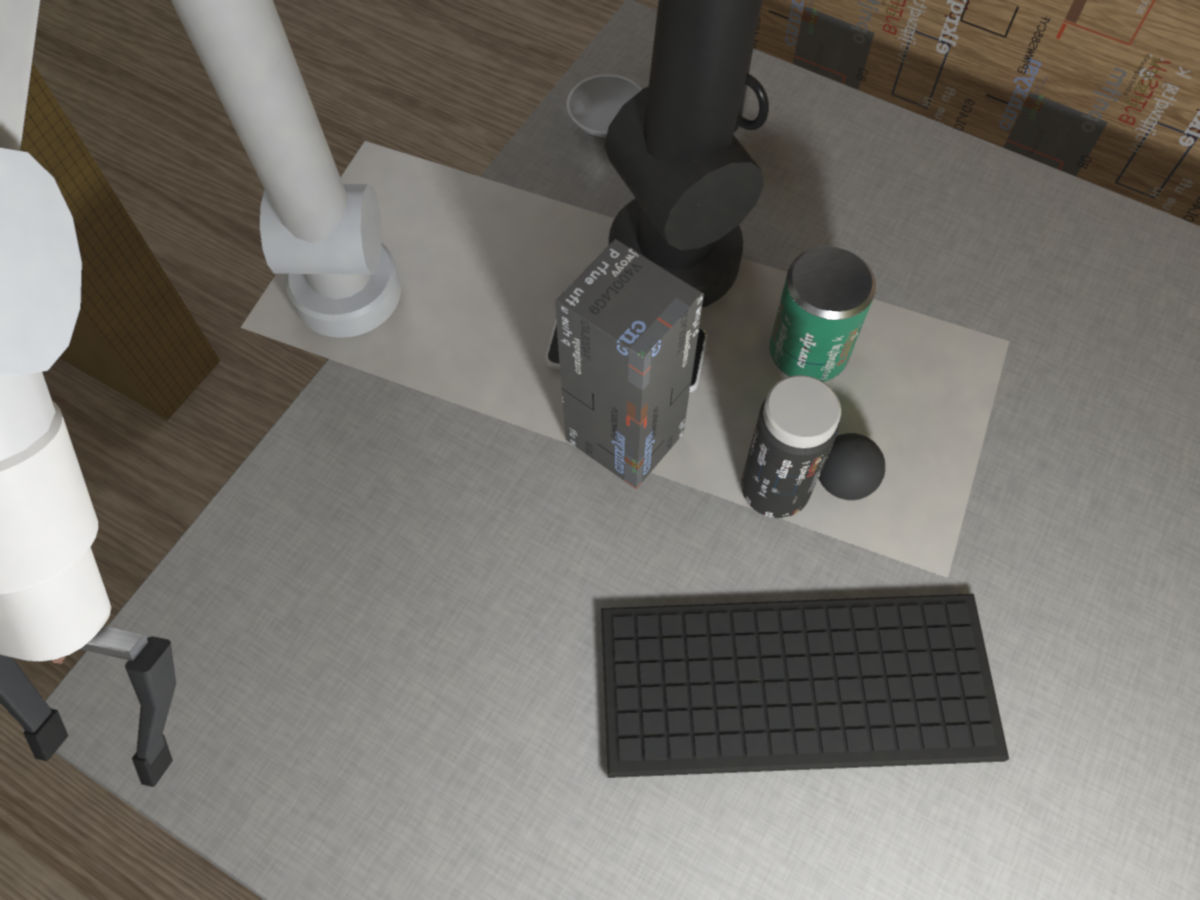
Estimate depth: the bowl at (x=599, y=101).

1.085 meters

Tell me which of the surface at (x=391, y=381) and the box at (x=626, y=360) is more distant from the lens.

the surface at (x=391, y=381)

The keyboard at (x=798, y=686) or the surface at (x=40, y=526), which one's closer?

the surface at (x=40, y=526)

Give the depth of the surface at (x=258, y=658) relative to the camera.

0.819 meters

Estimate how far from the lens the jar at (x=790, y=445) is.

0.755 meters

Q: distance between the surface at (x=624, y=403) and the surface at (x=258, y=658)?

0.357 meters

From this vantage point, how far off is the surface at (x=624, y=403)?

0.769 meters

